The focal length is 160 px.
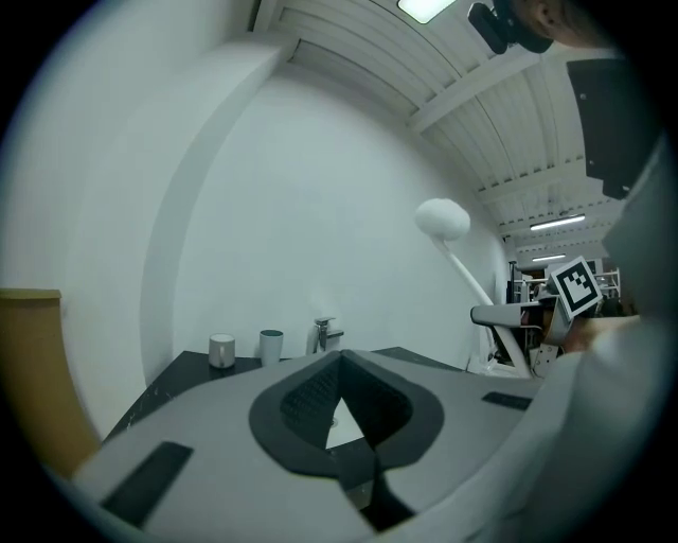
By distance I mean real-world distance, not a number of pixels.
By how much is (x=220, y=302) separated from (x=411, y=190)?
5.053 feet

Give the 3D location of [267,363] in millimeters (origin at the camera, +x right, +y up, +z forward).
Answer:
(-299, -378, 578)

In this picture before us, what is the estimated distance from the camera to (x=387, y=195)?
3.533ft

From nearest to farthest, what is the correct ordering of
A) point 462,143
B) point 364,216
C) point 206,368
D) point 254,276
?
1. point 206,368
2. point 254,276
3. point 364,216
4. point 462,143

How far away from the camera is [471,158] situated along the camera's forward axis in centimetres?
160.7

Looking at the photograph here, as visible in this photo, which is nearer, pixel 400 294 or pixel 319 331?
pixel 319 331

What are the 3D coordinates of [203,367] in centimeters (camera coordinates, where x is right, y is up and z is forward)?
(-52.1, -36.7, 44.9)

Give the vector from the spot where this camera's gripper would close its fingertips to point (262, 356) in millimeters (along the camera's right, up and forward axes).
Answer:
(-333, -303, 478)

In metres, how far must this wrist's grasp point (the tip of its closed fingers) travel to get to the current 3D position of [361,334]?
0.86

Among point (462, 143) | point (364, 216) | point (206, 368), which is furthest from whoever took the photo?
point (462, 143)

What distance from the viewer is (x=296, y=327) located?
74.5 centimetres

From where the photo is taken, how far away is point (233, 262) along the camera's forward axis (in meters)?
0.63

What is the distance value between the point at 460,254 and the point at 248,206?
1988 millimetres

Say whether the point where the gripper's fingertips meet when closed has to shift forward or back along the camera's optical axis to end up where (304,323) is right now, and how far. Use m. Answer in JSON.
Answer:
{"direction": "forward", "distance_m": 0.655}

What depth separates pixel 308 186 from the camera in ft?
2.65

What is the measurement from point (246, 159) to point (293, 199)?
332mm

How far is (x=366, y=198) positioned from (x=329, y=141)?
462 mm

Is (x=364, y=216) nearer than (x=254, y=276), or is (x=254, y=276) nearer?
(x=254, y=276)

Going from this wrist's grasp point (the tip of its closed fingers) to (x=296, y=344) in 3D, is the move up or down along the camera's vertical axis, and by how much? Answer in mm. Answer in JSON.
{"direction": "down", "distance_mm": 304}

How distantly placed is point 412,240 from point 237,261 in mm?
1161

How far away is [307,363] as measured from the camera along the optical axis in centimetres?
8.6

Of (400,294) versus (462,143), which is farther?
(462,143)

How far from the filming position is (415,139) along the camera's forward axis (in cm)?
138.4

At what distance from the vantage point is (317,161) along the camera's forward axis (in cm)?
83.7

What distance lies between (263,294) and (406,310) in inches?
36.67

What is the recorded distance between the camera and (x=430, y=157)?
4.804ft

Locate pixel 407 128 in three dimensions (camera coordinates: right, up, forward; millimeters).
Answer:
(750, 1590, 1339)
